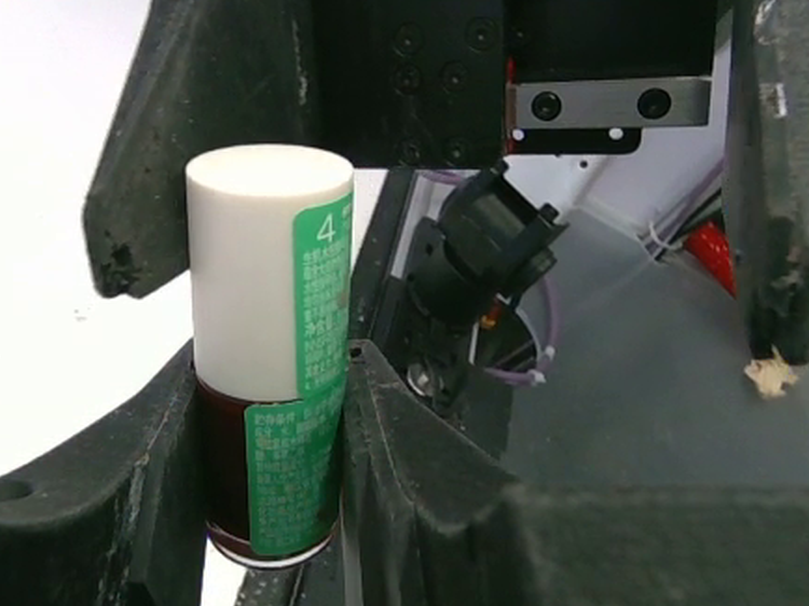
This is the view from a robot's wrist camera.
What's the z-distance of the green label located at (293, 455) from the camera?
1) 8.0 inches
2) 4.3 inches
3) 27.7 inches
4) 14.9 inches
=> 2
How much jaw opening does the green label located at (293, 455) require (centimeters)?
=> 1.4 centimeters
